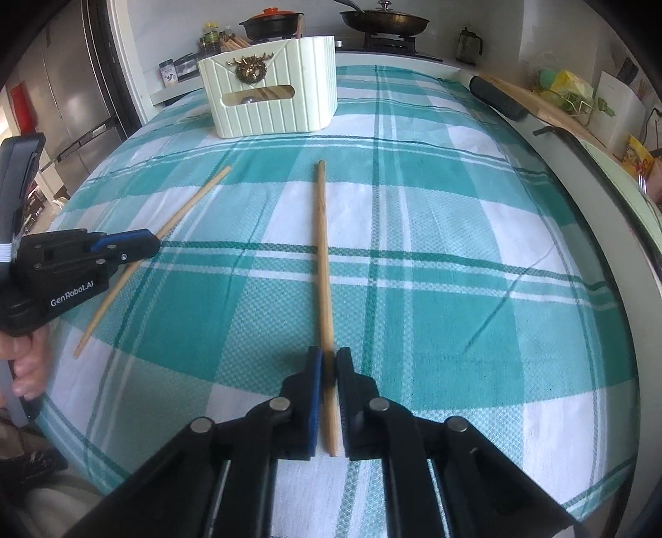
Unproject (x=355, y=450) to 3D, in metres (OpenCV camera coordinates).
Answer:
(0.009, 0.051, 0.066)

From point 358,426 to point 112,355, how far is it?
0.571 feet

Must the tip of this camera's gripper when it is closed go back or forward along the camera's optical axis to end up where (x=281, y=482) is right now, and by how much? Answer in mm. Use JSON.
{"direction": "back", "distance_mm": 36}

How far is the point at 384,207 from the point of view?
188 mm

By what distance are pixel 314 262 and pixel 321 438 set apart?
0.343 ft

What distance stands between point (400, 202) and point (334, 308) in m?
0.106

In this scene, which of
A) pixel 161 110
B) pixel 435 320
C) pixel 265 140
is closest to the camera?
pixel 435 320

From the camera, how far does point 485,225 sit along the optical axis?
17.4 centimetres

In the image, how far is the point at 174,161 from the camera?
0.886 ft

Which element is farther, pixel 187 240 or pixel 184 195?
pixel 184 195

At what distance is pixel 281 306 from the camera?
147 mm

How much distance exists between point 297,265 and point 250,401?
0.088 m

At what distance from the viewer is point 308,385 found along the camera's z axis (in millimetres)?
89

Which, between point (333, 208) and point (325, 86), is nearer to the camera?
point (333, 208)

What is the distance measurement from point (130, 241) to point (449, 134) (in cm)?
37.1

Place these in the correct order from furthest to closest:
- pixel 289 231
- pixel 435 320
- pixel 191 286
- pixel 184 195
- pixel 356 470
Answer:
pixel 184 195 → pixel 289 231 → pixel 191 286 → pixel 435 320 → pixel 356 470

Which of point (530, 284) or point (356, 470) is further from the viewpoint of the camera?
point (530, 284)

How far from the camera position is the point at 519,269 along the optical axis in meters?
0.150

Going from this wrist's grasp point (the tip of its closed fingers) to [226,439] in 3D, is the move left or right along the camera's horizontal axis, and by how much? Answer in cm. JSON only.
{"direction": "left", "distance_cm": 3.2}

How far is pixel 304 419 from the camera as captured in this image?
0.240 feet

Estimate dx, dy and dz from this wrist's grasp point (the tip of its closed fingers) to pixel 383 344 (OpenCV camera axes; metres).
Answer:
(0.029, -0.005, 0.002)

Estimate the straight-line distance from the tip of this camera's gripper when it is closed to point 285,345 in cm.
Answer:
2.4

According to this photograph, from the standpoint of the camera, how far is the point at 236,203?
0.202m

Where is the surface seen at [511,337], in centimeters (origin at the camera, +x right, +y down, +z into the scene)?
(11.4, 3.2, 12.5)

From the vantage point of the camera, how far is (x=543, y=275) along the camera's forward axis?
0.478 feet

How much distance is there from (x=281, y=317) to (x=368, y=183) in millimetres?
139

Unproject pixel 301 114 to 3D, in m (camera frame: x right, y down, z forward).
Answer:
(-0.031, -0.203, 0.250)
